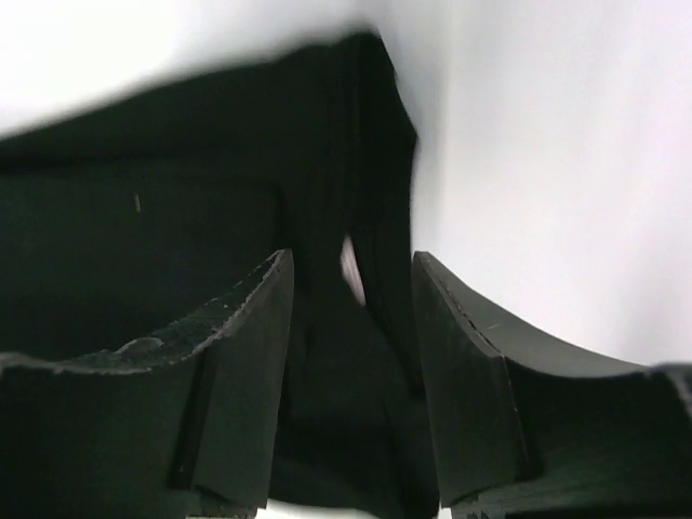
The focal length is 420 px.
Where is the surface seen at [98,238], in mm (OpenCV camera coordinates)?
(-145, -11, 241)

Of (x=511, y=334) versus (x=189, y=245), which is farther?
(x=189, y=245)

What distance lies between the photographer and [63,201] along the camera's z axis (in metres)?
0.239

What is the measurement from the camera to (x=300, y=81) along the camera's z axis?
20.3 cm

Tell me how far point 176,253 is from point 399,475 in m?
0.186

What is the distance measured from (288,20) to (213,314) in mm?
165

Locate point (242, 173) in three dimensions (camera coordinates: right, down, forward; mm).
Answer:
(-56, -44, 219)

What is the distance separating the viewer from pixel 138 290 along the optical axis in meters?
0.244

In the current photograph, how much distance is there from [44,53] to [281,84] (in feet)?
0.436

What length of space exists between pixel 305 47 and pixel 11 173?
0.611 feet

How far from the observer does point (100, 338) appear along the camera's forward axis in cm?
25.5

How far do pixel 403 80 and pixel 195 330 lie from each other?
6.70 inches

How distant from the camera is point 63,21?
0.217 m

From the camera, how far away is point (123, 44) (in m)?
0.214

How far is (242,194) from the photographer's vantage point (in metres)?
0.221

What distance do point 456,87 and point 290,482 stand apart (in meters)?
0.252

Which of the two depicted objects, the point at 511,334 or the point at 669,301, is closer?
the point at 511,334

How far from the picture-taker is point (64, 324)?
25.6cm

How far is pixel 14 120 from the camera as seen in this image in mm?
233

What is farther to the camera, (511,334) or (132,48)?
(132,48)

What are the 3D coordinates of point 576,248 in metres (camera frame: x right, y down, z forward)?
(0.117, -0.005, 0.213)
